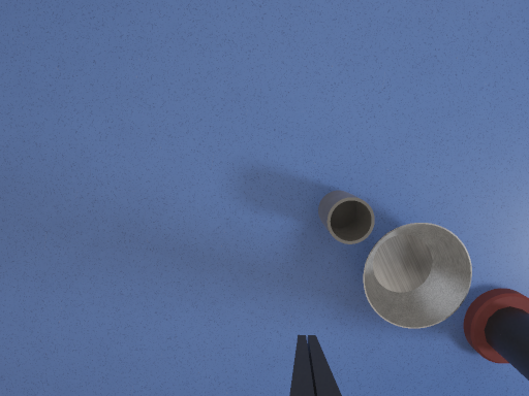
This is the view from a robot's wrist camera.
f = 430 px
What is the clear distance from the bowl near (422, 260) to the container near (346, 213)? ~2 centimeters.
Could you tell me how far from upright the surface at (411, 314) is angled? ~25 degrees.
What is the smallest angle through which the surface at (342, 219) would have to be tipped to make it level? ~0 degrees.
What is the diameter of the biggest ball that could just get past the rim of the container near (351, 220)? ~4 centimeters.
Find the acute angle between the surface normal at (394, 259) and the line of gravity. ~0 degrees.
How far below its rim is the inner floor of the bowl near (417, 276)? ~5 centimeters.
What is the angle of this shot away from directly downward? ~8 degrees.
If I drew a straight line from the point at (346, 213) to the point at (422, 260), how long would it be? ~11 centimeters.
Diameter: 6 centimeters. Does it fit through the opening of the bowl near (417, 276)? Yes.
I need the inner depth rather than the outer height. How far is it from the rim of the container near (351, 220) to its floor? ~6 centimeters.
